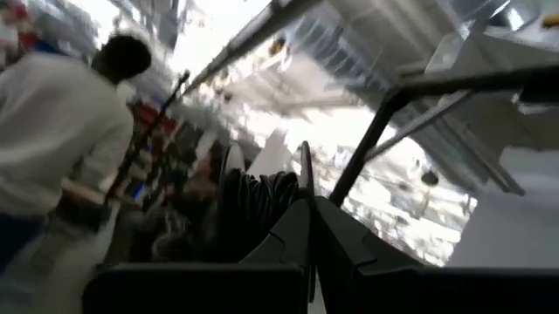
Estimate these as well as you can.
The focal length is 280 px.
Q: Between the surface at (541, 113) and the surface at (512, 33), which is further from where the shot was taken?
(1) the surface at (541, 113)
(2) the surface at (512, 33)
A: 1
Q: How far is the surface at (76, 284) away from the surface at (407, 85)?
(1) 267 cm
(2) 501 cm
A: 1
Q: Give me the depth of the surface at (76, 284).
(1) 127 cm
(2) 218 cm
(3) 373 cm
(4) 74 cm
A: 2
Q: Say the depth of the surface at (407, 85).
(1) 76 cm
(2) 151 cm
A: 1
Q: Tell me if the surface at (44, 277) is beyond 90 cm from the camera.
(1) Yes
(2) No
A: 1
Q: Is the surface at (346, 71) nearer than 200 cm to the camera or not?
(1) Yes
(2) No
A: 2
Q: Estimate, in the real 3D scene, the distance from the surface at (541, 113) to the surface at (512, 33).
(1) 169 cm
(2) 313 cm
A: 1
